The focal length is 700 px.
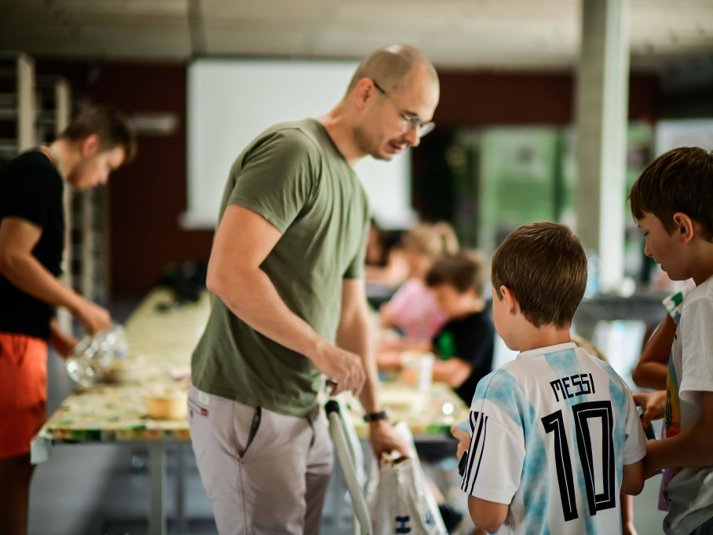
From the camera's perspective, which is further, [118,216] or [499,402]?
[118,216]

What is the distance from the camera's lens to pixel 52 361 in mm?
5498

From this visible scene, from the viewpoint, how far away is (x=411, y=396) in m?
2.14

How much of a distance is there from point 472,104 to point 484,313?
7684 mm

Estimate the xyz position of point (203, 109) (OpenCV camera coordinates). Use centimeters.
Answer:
(-162, -168, 740)

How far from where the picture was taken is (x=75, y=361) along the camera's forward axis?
7.23 ft

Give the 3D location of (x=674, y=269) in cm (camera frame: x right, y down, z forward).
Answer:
(51, 0, 112)

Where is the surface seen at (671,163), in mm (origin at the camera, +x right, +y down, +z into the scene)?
(496, -163, 1109)

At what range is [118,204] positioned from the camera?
9.40 meters

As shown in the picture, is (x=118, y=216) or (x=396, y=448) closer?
(x=396, y=448)

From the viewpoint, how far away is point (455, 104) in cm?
992

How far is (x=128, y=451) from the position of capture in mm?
3681

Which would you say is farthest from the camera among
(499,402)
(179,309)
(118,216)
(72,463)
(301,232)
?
(118,216)

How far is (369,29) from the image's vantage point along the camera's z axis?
7269 mm

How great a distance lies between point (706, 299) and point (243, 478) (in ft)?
3.00

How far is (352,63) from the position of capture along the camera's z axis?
7.44 m

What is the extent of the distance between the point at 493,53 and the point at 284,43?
267cm

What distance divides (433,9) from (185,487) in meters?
4.93

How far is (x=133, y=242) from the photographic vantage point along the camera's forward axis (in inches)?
372

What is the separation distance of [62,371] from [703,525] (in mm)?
4928

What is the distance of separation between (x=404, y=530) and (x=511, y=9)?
5.88m

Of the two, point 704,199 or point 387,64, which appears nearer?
point 704,199

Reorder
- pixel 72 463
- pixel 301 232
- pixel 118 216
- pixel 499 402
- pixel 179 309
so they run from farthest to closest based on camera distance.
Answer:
pixel 118 216 > pixel 179 309 > pixel 72 463 > pixel 301 232 > pixel 499 402
